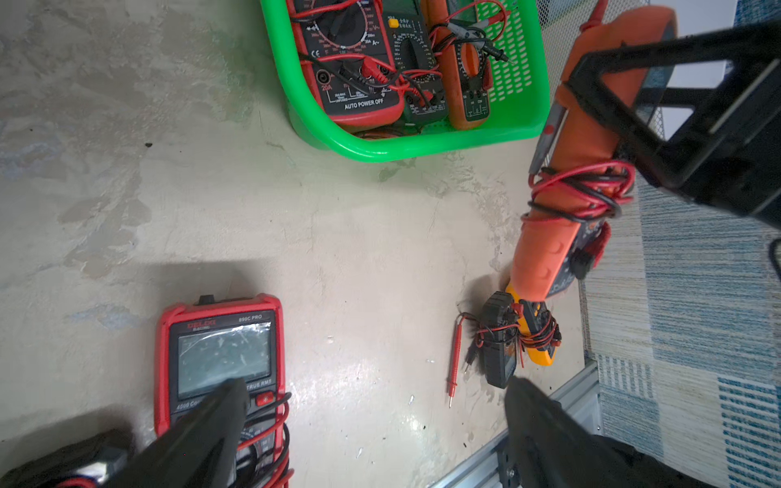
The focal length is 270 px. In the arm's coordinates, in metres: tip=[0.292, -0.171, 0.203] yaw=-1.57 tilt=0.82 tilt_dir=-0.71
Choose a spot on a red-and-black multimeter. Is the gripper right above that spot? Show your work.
Red-and-black multimeter: at (221, 341)
Where the gripper would land: (273, 327)
Offset right in the image ≈ -0.034 m
Offset up in the image ≈ -0.006 m
Image right, in the arm's axes = (cos(yaw), sin(yaw)) = (cos(-1.57), sin(-1.57)) = (0.001, -1.000)
Image up, in the arm's axes = (-sin(yaw), cos(yaw)) = (1.000, 0.001)
Move = offset right × image right + offset up × image up = -0.034 × (0.001, -1.000) + (-0.006) × (1.000, 0.001) = (-0.006, 0.034) m
Goal = tip + move = (0.292, -0.171) + (-0.006, 0.034) = (0.286, -0.137) m
Distance to move = √((-0.006)² + 0.034²) = 0.035 m
Lined up (within 0.02 m)? 0.035 ≥ 0.02, so no
